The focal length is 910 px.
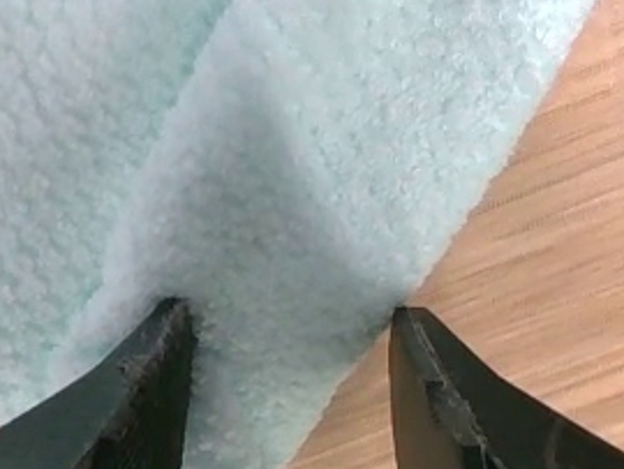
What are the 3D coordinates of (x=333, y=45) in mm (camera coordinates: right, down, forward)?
(3, -28, 135)

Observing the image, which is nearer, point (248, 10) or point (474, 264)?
point (248, 10)

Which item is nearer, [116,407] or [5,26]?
[116,407]

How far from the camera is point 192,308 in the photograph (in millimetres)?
149

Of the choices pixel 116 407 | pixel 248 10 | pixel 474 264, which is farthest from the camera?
pixel 474 264

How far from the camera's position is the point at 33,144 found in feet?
0.484

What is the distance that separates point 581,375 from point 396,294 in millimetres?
42

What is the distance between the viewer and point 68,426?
9.5 cm

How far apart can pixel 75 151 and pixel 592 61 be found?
0.284ft

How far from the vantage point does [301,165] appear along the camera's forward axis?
0.462 feet

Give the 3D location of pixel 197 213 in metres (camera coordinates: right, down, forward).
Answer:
(-0.018, -0.003, 0.145)

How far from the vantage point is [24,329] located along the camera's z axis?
0.156 meters

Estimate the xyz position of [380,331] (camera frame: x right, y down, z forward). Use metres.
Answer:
(0.012, 0.017, 0.160)

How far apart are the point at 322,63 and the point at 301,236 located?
1.11 inches

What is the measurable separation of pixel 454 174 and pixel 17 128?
7.1cm

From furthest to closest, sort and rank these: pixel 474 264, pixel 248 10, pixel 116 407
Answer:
pixel 474 264 → pixel 248 10 → pixel 116 407

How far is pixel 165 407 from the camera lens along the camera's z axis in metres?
0.119

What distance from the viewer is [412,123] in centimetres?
14.1

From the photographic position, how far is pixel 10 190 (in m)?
0.149

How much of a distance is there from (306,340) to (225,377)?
0.015 m

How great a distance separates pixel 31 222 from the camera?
151 millimetres
